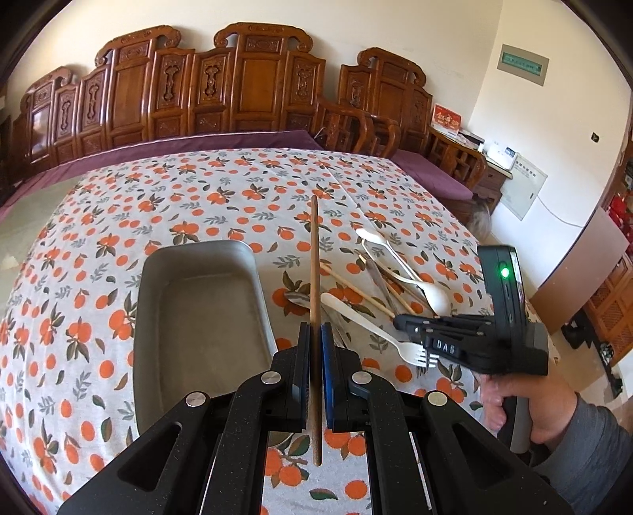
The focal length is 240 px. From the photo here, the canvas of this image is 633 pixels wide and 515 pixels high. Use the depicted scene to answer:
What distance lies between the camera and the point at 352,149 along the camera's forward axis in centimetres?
89.3

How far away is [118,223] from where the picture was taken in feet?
1.031

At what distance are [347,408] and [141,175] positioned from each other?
0.615m

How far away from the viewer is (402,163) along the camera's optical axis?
1.063 metres

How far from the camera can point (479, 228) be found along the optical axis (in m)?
1.538

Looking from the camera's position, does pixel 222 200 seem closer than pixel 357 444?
No

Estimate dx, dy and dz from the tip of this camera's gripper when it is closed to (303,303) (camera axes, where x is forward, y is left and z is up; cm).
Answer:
(15.3, 1.5, -0.5)

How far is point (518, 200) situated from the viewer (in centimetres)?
128.1

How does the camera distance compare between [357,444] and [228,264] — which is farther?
[228,264]

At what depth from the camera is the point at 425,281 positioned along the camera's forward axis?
1.171ft

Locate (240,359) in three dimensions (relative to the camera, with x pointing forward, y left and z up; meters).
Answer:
(0.220, 0.074, -0.088)

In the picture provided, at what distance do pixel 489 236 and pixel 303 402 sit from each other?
2.080m

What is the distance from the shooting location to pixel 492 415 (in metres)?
0.161

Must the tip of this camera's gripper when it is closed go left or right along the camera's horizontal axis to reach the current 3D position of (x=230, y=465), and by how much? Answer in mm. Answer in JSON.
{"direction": "left", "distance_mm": 20}

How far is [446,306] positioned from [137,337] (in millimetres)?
357

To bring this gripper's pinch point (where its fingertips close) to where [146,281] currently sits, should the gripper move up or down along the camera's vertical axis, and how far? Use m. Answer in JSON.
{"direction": "up", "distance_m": 0.023}

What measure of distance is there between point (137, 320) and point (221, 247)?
4.85 inches

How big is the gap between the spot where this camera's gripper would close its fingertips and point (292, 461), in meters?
0.135

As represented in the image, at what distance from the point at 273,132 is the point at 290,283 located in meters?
1.092

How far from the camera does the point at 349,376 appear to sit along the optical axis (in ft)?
0.265

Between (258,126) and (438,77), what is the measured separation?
1356mm

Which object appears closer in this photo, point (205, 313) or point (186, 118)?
point (205, 313)

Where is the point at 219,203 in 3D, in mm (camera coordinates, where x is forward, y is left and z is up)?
(396, 171, 117)

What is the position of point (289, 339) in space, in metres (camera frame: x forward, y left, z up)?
(0.249, 0.028, -0.073)

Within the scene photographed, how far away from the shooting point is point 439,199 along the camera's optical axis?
1027 mm

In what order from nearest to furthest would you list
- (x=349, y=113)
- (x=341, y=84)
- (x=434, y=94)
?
(x=349, y=113) < (x=341, y=84) < (x=434, y=94)

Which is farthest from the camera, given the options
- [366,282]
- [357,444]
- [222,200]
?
[222,200]
